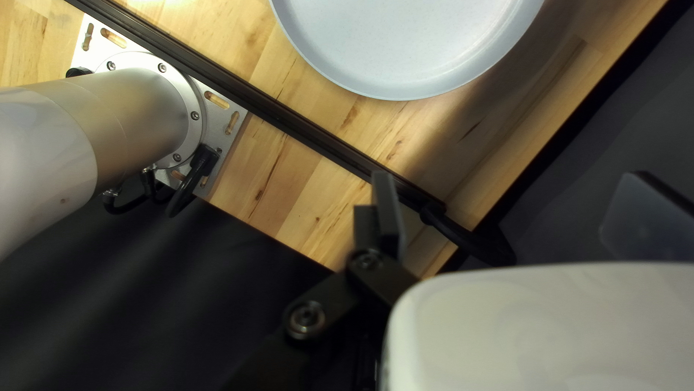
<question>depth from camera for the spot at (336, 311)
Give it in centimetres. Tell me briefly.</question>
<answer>9.5 cm or so.</answer>
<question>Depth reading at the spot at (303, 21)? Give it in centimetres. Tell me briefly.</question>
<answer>Somewhere near 36.9 cm.</answer>
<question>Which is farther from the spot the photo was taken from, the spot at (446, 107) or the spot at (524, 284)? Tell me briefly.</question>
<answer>That would be the spot at (446, 107).</answer>
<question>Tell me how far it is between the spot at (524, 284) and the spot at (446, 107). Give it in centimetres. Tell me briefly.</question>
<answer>Around 34.0 cm.</answer>
